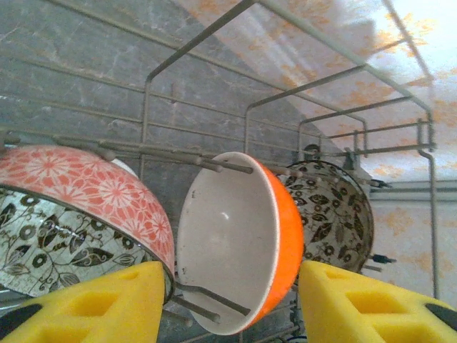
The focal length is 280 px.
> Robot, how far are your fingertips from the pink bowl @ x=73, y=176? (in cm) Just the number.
7.2
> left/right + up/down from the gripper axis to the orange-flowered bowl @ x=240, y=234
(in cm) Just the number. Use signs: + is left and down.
[-0.6, 6.8]
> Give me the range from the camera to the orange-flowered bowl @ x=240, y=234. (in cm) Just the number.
21.7
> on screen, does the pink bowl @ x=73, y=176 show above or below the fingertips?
above
